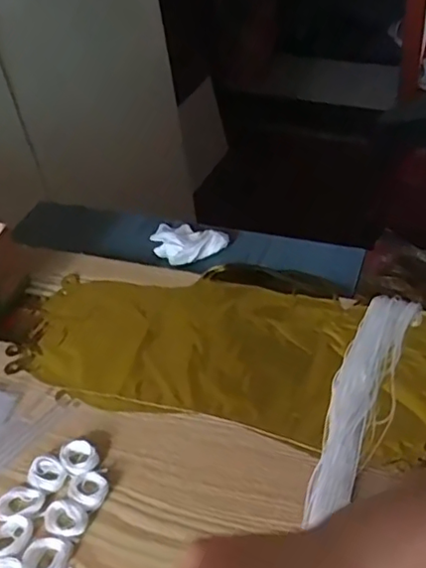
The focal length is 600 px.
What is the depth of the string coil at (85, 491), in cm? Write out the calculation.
Edge pixels: (71, 476), (104, 500)
Physical size ~ 2.8 cm
Size in the image = sqrt((104 - 71)**2 + (500 - 476)**2) = 41 px
Distance from the camera = focal length * physical size / size in the image = 600 * 2.8 / 41 = 41.0 cm
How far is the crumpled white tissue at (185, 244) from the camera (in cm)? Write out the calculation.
Edge pixels: (149, 239), (229, 241)
Physical size ~ 8.5 cm
Size in the image = sqrt((229 - 149)**2 + (241 - 239)**2) = 80 px
Distance from the camera = focal length * physical size / size in the image = 600 * 8.5 / 80 = 63.8 cm
